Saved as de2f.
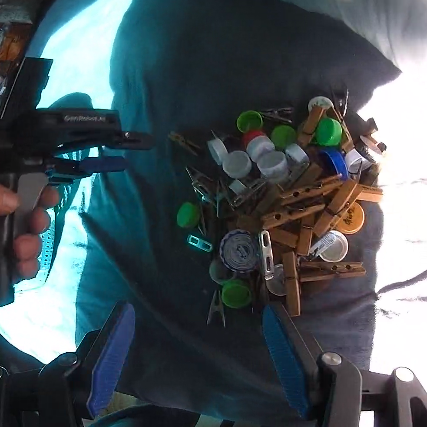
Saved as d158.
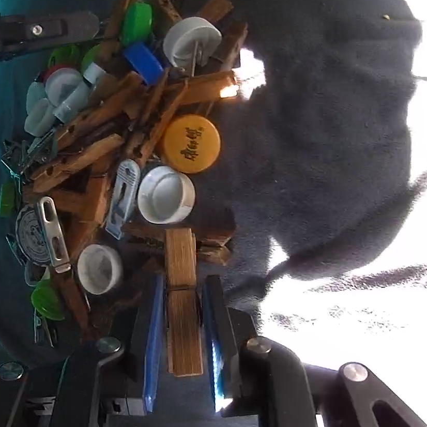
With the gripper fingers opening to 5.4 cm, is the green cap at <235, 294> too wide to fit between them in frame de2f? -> no
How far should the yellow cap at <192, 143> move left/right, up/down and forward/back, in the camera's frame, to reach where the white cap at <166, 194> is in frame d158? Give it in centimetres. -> 1.2 cm left, 2.3 cm down, 0.9 cm forward
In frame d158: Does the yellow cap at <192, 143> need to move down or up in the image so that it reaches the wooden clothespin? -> down
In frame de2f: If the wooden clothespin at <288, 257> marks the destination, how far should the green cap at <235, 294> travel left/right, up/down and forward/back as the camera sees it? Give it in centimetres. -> 4.2 cm right, 3.7 cm up, 2.8 cm back
